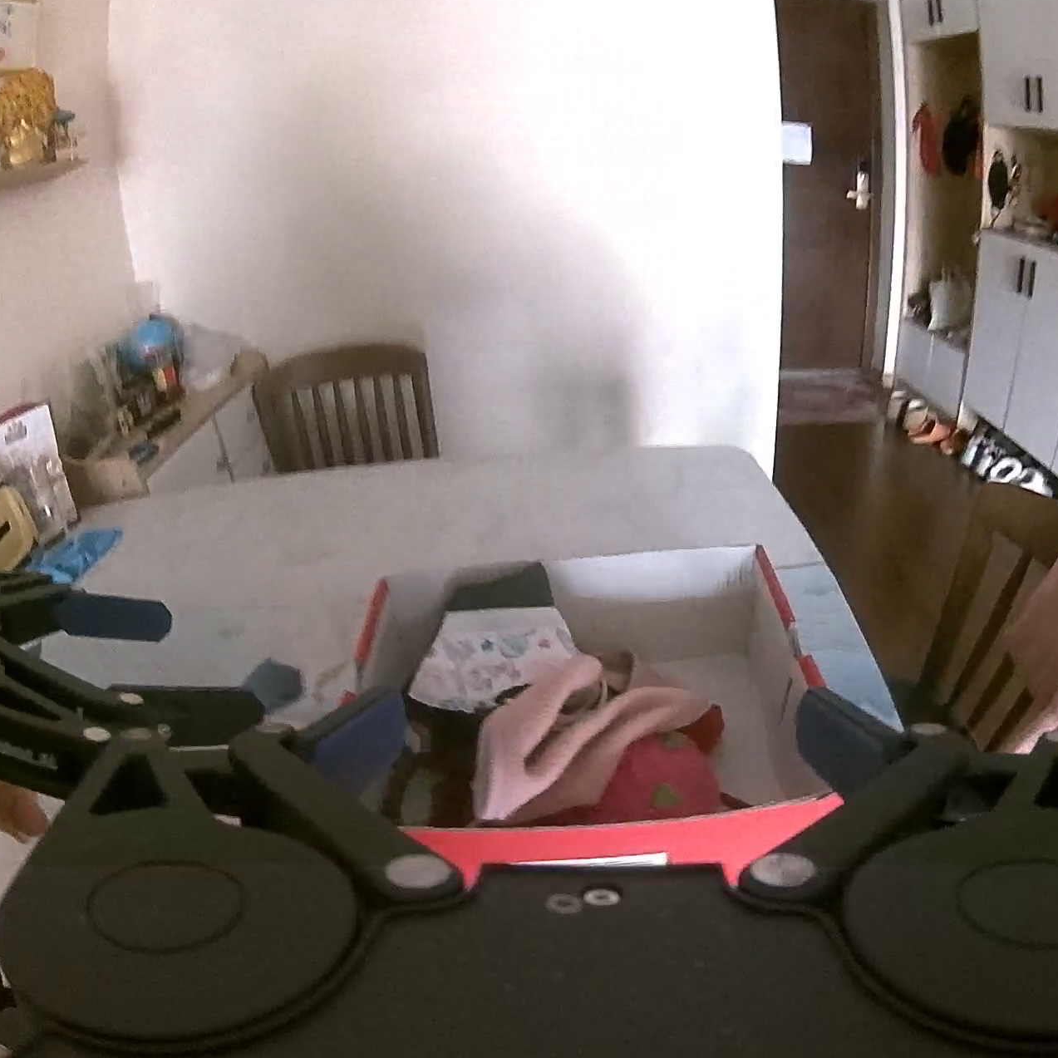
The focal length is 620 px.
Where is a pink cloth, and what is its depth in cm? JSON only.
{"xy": [544, 759], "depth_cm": 27.4}
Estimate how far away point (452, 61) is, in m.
1.002
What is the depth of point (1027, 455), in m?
2.061
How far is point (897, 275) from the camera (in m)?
2.674
